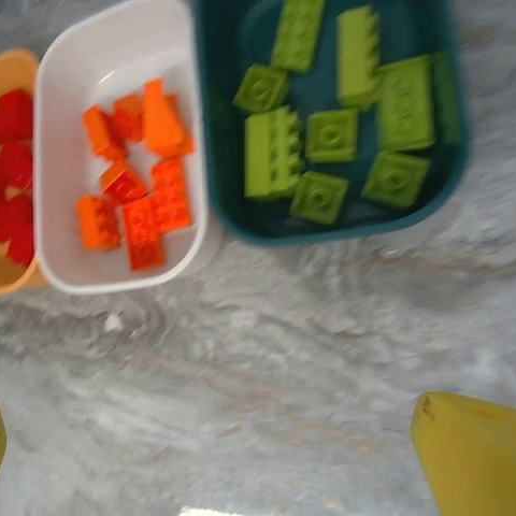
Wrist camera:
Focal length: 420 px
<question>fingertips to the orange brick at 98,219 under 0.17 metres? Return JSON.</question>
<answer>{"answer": false}</answer>
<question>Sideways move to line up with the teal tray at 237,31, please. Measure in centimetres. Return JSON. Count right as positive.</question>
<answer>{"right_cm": 3}</answer>
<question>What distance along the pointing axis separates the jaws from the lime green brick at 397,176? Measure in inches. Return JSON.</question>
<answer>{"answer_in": 8}</answer>
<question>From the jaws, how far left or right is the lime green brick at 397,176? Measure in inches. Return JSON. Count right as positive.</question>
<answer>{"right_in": 5}</answer>
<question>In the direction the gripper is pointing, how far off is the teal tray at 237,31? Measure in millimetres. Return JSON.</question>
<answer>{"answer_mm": 346}</answer>
